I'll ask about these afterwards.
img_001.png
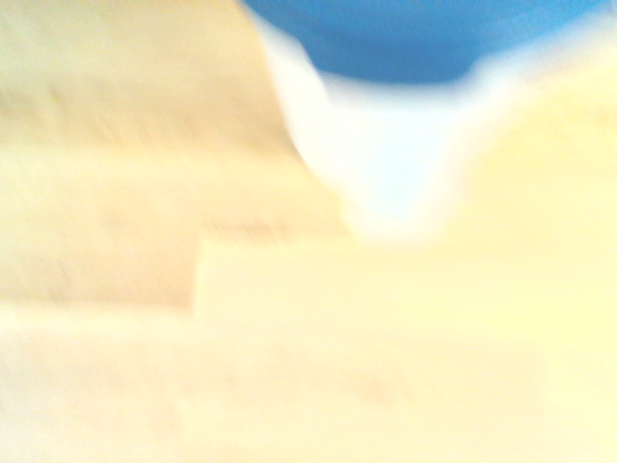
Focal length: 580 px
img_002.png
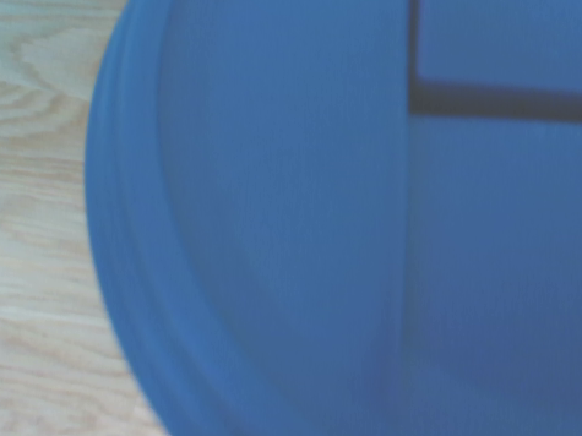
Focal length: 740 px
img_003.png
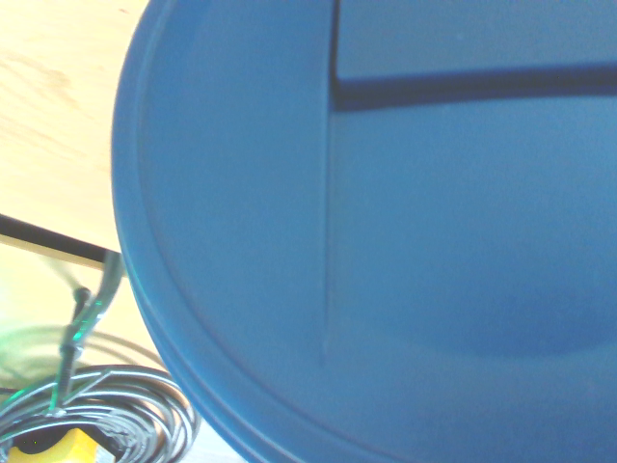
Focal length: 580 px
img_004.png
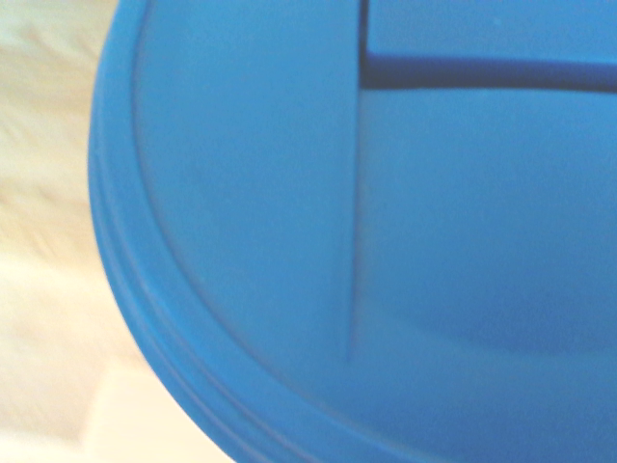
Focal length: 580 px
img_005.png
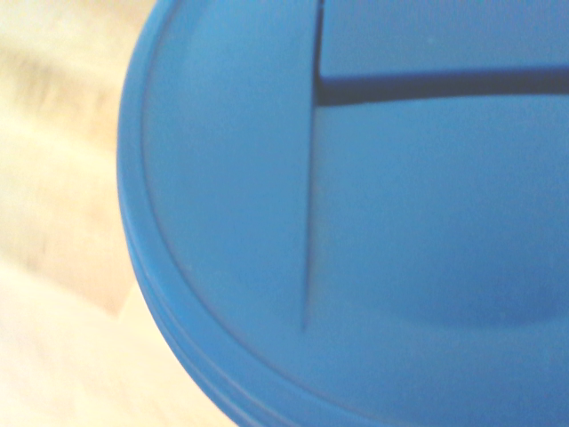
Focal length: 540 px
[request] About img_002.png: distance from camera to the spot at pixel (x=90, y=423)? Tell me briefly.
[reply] The spot at pixel (x=90, y=423) sits about 28.8 centimetres away.
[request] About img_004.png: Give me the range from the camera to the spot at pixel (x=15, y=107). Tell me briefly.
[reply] Roughly 39.1 centimetres.
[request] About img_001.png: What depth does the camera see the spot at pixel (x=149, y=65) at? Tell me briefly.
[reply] 36.4 centimetres or so.
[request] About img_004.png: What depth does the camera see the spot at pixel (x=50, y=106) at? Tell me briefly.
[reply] Its depth is about 39.4 centimetres.
